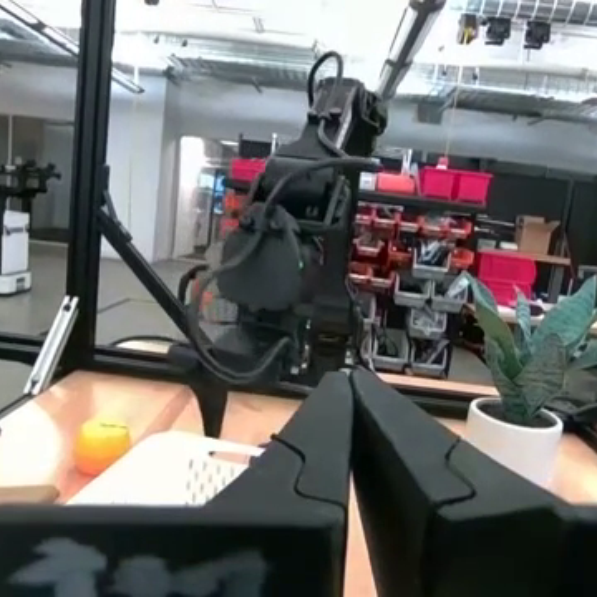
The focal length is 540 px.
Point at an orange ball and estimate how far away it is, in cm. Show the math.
Position in the image: (101, 441)
Opposite edges: (75, 463), (120, 425)
Apparent size = √((120 − 75)² + (463 − 425)²) = 59 px
Real size ≈ 5.2 cm
Depth = focal length × real size / apparent size = 540 × 5.2 / 59 = 47.6 cm
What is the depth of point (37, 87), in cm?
472.8
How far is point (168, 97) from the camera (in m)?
4.981
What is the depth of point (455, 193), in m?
2.308
